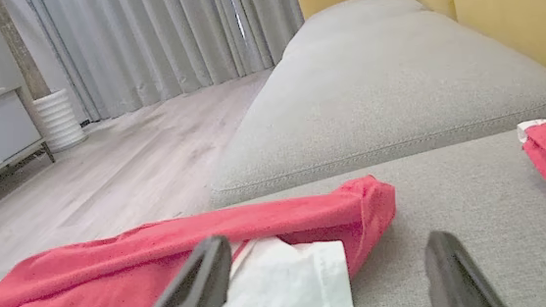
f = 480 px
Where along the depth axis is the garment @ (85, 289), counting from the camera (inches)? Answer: It's roughly 11.4 inches from the lens.
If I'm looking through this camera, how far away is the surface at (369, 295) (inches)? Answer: That's 10.6 inches.
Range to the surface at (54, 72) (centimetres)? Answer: 399.1 centimetres.
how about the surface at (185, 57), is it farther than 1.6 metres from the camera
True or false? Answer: true
